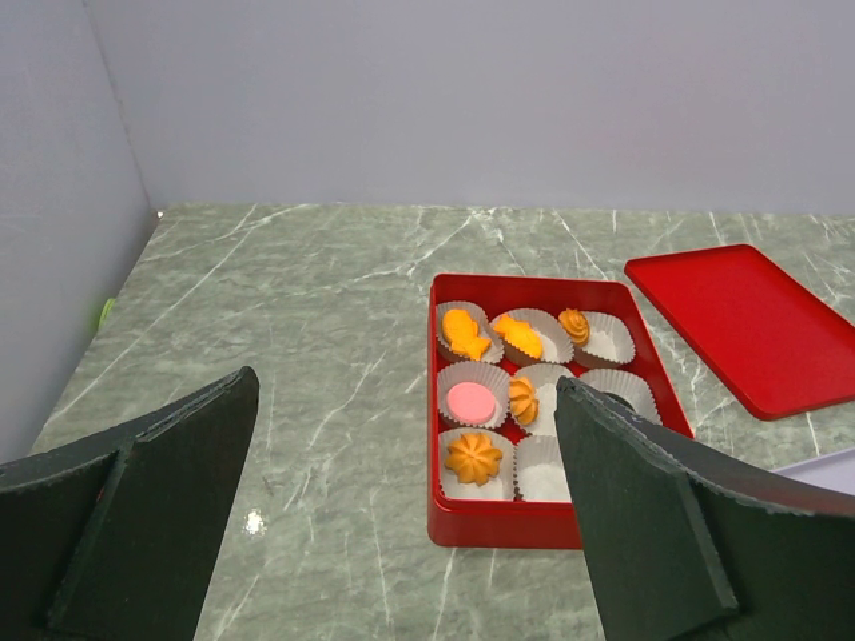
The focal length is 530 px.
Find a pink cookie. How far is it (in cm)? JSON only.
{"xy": [470, 401], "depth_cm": 47.5}
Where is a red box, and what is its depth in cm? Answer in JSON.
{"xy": [470, 524], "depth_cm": 35.9}
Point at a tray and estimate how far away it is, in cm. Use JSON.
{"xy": [770, 339], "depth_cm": 56.8}
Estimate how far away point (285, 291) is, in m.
0.584
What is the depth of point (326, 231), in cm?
67.5
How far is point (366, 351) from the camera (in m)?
0.525
